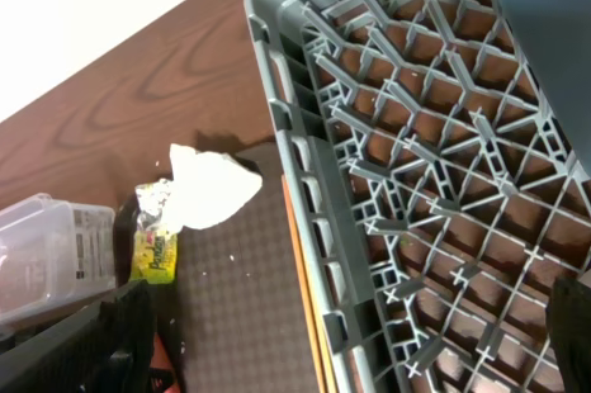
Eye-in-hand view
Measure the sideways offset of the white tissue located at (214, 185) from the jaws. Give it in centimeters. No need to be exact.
left by 17

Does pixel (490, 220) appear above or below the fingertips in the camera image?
above

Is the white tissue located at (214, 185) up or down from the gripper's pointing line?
down

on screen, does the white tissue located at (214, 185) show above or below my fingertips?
above

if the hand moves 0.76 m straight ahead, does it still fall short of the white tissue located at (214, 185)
no

